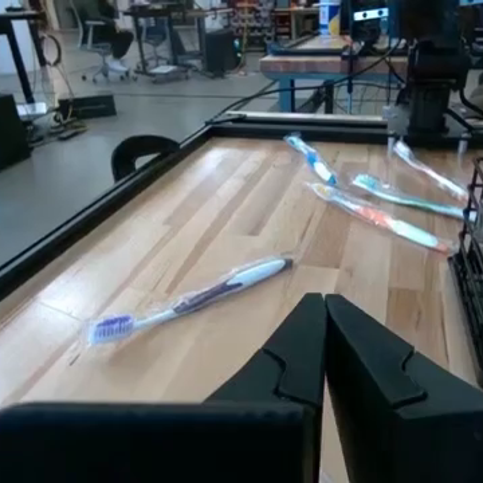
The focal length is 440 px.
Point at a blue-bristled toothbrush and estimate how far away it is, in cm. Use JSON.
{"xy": [112, 329], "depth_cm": 31.7}
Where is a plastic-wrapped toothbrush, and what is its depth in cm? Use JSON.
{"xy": [368, 212], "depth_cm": 49.0}
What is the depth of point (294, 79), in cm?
174.9
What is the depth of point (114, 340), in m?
0.33
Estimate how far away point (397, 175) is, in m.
0.59
